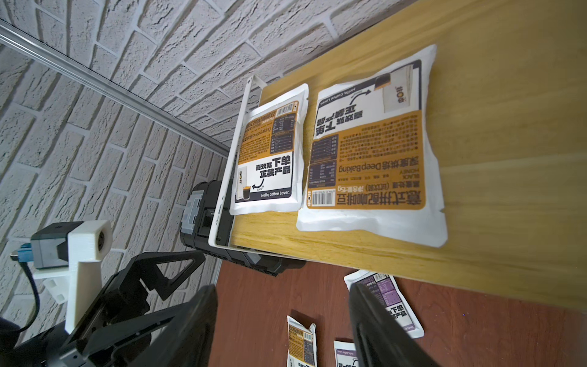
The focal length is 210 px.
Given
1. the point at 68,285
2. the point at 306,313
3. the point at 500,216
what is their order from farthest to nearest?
the point at 306,313 → the point at 68,285 → the point at 500,216

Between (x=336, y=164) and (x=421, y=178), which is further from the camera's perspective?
(x=336, y=164)

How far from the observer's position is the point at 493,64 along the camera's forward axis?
117mm

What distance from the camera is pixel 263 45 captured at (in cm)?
37.9

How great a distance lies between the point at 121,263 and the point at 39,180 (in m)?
0.286

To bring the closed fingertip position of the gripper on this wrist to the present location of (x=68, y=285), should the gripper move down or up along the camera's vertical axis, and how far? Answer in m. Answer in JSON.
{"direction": "down", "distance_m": 0.046}

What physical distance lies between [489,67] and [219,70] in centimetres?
46.5

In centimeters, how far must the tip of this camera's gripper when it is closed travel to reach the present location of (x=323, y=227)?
7.2

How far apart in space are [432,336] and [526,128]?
37.9 cm

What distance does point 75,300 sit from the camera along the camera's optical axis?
19.5cm

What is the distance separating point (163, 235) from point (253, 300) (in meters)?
0.373

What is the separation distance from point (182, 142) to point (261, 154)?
671mm

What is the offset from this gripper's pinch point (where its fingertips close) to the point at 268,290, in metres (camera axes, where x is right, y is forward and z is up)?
(-0.044, 0.491, -0.242)

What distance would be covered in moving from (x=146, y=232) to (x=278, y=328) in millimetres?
500

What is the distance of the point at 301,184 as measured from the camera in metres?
0.179

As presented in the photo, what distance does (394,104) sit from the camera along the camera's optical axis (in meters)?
0.143

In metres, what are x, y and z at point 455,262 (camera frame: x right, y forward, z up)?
(0.087, 0.103, -0.039)

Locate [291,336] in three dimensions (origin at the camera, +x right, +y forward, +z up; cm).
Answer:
(1.8, 48.5, -34.5)

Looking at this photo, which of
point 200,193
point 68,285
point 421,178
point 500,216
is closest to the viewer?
point 500,216

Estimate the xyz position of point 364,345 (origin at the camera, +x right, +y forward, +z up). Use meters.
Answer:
(0.030, 0.075, -0.056)

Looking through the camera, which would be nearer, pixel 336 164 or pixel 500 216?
pixel 500 216

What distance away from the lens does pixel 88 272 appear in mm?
210

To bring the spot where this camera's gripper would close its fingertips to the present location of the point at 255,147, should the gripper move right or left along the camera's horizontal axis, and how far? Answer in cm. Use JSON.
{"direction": "left", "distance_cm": 3.2}

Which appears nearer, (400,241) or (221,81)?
(400,241)

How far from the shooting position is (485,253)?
9.7 cm

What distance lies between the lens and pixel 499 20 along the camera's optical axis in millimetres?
122

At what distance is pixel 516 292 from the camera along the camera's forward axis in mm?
88
